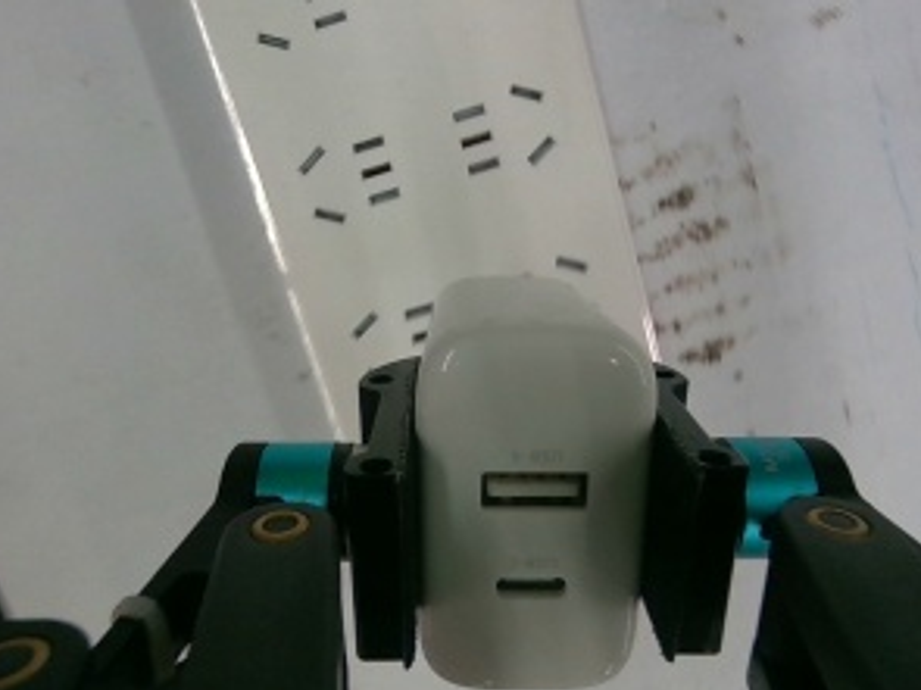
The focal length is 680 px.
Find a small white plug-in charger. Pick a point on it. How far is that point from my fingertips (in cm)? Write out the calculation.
Where the fingertips would meet: at (499, 413), depth ≈ 11.2 cm
Small white plug-in charger: at (535, 388), depth ≈ 8.2 cm
Ahead = object depth − fingertip depth = 8.2 − 11.2 = -3.0 cm
Right of the fingertips ≈ 0.2 cm
Down from the fingertips ≈ -0.5 cm
Total distance = √(ahead² + right² + down²) = √((-3.0)² + 0.2² + (-0.5)²) = 3.0 cm
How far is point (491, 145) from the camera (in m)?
0.161
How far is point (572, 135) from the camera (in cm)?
16.1
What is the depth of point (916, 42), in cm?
18.2
